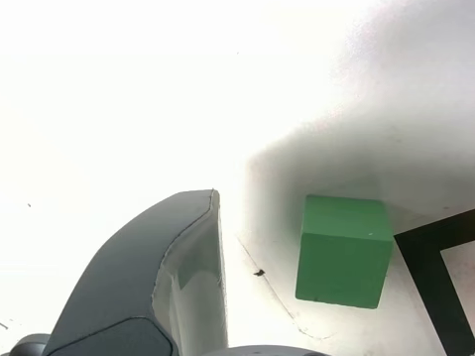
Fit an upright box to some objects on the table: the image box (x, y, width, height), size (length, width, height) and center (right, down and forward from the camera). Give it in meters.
green cube: [296, 195, 98, 113]; [0.040, 0.039, 0.040]; [0.052, 0.035, 0.197] m

